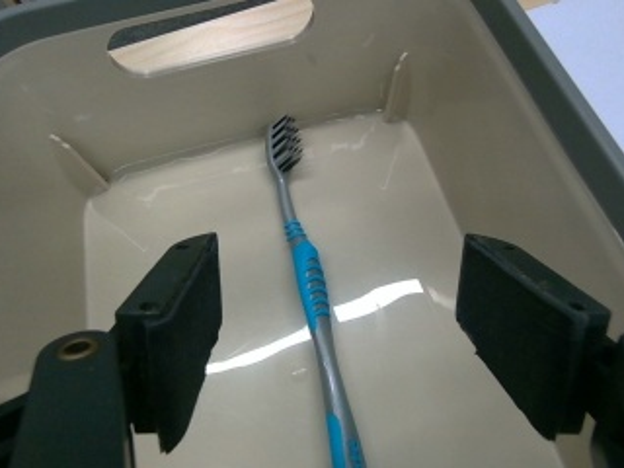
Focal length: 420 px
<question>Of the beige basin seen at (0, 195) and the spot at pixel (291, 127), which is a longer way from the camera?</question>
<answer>the spot at pixel (291, 127)</answer>
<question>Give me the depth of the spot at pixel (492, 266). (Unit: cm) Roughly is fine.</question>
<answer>8 cm</answer>
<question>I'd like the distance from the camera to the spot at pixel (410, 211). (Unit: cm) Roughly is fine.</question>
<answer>20 cm</answer>
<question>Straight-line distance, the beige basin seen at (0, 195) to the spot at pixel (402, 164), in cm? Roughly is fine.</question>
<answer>17 cm</answer>
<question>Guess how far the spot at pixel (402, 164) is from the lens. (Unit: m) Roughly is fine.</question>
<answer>0.21 m</answer>
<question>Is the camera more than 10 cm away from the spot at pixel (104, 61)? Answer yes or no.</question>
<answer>yes</answer>
